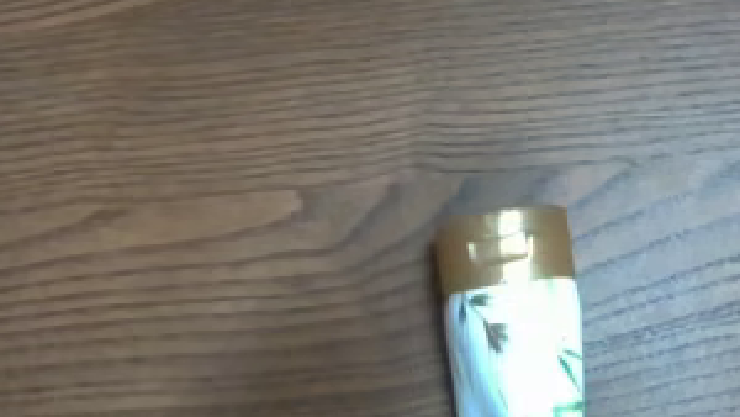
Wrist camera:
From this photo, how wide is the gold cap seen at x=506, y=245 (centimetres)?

2.4 cm

